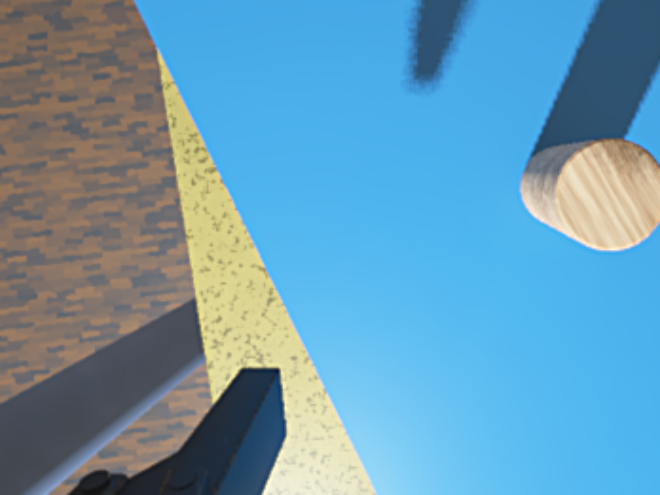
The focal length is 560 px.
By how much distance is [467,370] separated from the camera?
21.8 centimetres

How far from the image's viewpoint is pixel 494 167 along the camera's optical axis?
0.204 m

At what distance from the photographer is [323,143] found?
21.6 cm

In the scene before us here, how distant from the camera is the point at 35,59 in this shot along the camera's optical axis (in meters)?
1.204

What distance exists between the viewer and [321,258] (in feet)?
0.731

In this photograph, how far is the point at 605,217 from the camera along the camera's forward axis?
136 mm

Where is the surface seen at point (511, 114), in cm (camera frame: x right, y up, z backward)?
(7.1, 5.1, -19.9)

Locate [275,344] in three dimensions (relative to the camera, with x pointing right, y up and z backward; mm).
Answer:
(-16, -37, -232)

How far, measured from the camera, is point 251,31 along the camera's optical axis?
215 mm

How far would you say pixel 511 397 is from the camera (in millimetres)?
215
